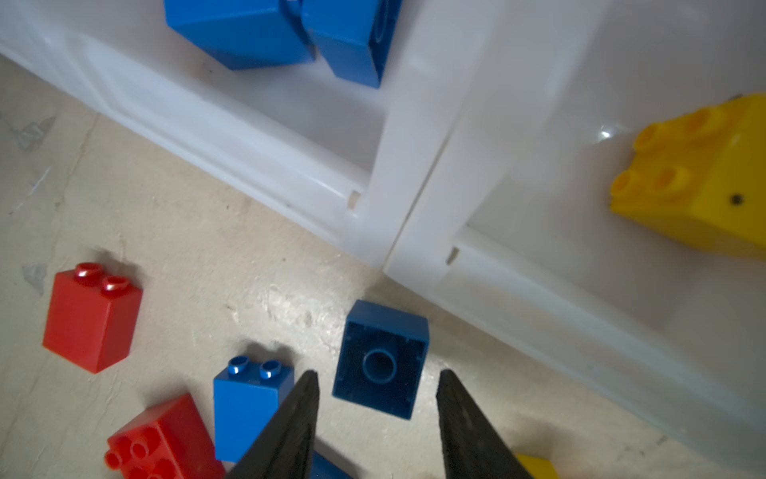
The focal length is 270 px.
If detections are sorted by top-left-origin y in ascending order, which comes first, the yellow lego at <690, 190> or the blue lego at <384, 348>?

the yellow lego

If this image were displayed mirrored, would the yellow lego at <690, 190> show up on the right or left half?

left

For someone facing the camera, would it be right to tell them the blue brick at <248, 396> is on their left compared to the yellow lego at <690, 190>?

no

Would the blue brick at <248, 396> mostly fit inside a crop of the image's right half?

no

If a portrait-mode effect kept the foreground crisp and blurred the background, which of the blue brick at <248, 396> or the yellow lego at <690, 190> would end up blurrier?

the blue brick

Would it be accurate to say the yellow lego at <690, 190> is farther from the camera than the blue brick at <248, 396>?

no

